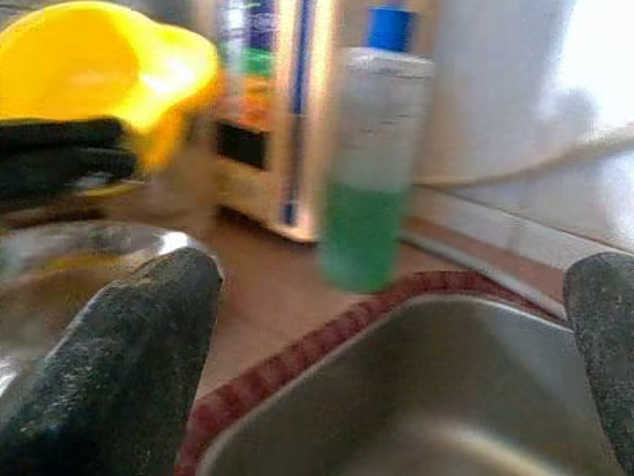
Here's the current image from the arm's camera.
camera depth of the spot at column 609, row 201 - 44 cm
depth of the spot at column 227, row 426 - 28 cm
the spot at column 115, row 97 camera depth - 32 cm
